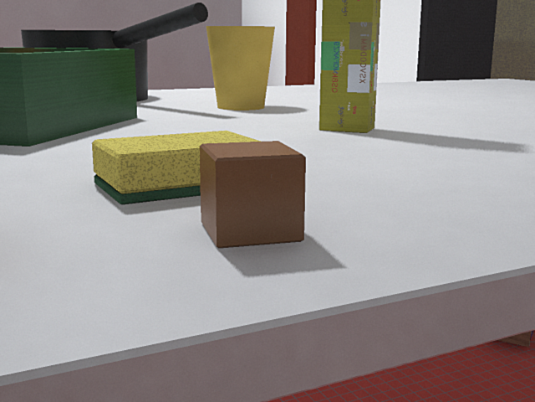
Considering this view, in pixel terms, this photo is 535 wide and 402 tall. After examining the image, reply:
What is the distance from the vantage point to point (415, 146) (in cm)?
54.8

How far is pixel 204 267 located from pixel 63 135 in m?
0.369

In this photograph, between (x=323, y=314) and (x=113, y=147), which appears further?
(x=113, y=147)

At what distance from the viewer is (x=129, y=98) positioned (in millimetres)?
697

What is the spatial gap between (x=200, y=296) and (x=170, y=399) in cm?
4.2

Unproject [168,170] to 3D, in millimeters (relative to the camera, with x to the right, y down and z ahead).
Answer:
(-56, -17, 361)

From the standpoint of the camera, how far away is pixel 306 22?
10.985 ft

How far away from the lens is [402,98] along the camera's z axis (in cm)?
96.1

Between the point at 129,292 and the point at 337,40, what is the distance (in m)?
0.430

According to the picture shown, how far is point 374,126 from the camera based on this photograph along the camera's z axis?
25.34 inches

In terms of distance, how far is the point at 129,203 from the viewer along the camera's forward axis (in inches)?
13.96

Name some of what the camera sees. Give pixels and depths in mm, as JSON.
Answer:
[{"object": "sponge", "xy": [154, 165], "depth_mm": 356}, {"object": "cup", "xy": [241, 64], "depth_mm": 774}]

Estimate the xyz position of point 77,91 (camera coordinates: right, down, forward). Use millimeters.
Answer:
(-177, -101, 597)

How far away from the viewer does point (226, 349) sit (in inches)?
8.08

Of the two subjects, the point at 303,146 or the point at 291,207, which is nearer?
the point at 291,207

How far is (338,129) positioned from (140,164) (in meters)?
0.309

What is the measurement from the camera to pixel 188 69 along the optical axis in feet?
15.959

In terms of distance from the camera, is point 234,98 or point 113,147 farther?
point 234,98
